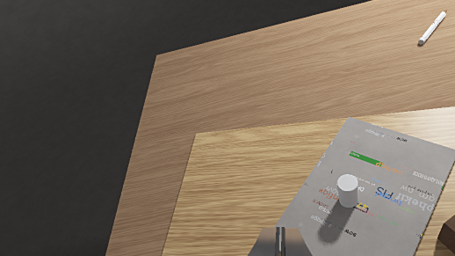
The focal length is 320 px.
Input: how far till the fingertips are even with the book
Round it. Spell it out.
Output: Twenty-one centimetres
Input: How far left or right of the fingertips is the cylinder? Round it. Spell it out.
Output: Right seven centimetres
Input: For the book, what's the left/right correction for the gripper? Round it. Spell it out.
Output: Right twelve centimetres
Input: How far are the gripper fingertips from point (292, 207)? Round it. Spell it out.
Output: Twenty-six centimetres
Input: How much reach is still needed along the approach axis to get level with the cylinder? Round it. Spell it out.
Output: Twenty centimetres
